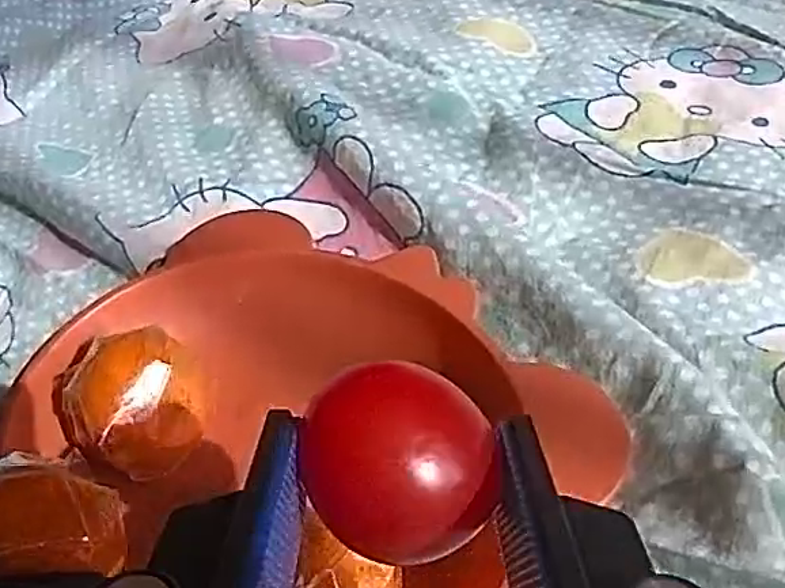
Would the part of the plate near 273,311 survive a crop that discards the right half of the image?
yes
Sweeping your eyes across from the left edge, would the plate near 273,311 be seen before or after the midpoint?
before
